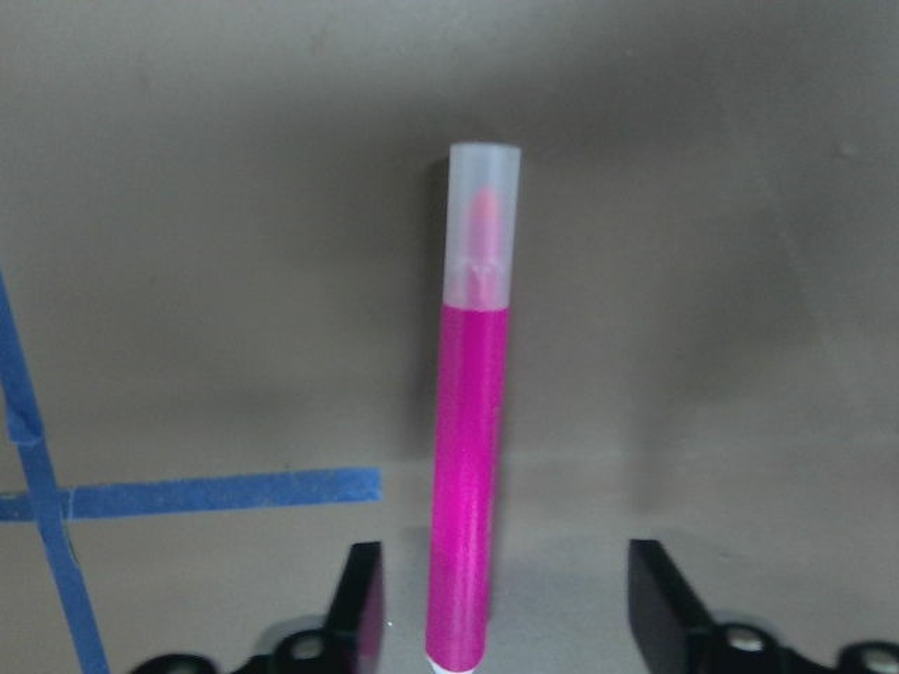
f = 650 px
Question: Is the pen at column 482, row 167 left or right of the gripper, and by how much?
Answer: 0.6 centimetres left

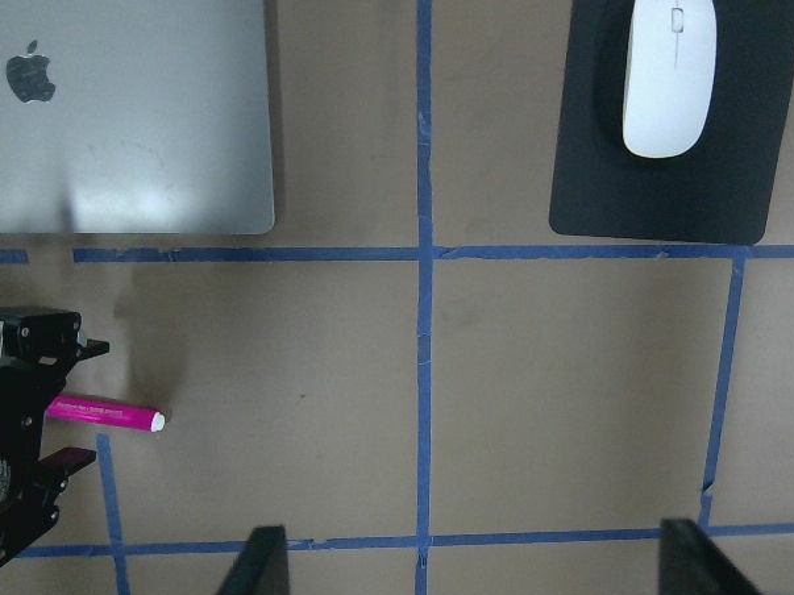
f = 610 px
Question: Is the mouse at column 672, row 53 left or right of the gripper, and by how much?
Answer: 14.9 centimetres right

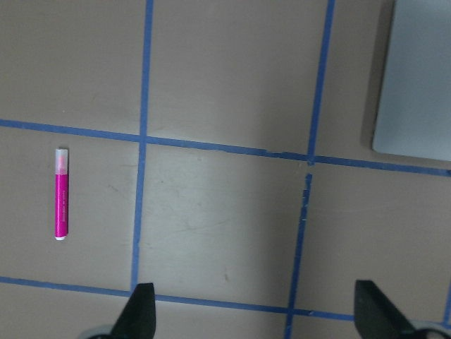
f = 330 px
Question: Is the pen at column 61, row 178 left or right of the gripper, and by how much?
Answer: 25.3 centimetres left

